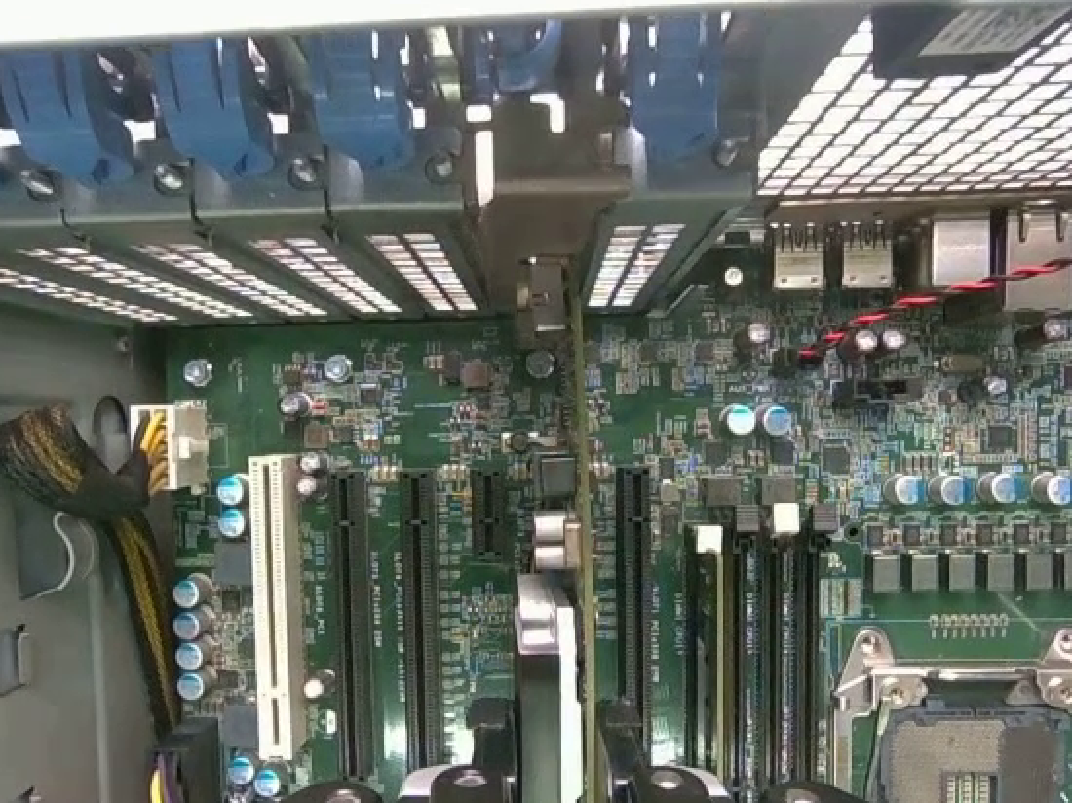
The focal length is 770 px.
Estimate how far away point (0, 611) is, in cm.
16.8
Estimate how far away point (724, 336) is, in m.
0.22
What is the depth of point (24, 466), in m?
0.16
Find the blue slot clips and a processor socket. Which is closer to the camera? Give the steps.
Blue slot clips: pixel (369, 84), depth ≈ 9.8 cm
Processor socket: pixel (963, 749), depth ≈ 21.8 cm
Comparison: 9.8 < 21.8
Closer: blue slot clips
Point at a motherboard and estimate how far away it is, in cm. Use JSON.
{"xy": [985, 474], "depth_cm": 21.5}
